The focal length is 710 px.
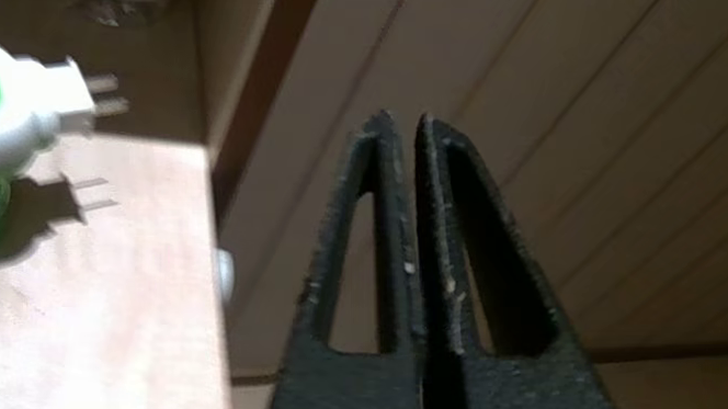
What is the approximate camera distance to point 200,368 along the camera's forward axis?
29.9 centimetres

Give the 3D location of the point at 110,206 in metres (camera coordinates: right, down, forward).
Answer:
(-0.121, 0.001, 0.331)

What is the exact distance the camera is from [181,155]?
367 mm

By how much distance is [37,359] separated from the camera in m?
0.28

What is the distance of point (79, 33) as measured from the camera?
387 mm

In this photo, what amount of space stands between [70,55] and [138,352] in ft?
0.58

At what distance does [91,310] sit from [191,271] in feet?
0.16

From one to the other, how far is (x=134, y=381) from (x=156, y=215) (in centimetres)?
8.5

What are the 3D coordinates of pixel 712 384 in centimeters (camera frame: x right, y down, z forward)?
(78.4, 40.5, 163.9)

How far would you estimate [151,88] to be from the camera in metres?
0.39

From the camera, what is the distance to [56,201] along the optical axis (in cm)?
32.2

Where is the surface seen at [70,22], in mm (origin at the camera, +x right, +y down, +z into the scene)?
(-167, -103, 391)

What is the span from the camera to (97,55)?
0.38 metres

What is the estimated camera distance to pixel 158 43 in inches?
16.00

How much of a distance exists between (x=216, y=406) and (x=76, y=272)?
8.5 centimetres

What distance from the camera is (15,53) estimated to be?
36.1cm
